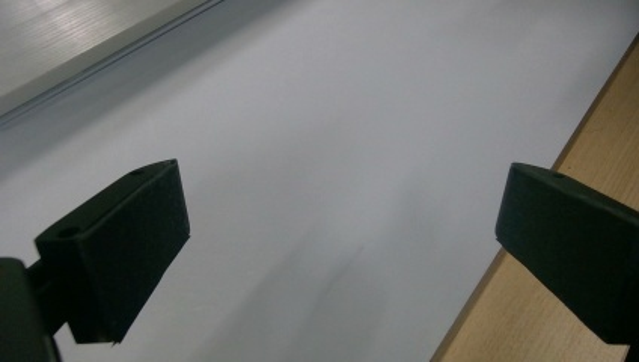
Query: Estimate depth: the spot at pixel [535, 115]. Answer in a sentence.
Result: The camera is 18.1 centimetres from the spot at pixel [535, 115].
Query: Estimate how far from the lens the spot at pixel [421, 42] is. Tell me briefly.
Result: Maybe 21.7 centimetres.
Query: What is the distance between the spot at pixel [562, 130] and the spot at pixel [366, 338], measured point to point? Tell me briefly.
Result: About 15.1 centimetres.
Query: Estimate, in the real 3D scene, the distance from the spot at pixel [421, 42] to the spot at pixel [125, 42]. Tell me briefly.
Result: Roughly 19.4 centimetres in a straight line.
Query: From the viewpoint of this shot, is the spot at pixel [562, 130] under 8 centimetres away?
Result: no
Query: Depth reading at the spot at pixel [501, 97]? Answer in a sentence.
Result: The camera is 18.9 centimetres from the spot at pixel [501, 97].
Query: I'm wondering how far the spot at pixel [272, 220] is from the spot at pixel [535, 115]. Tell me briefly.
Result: Estimated: 15.5 centimetres.
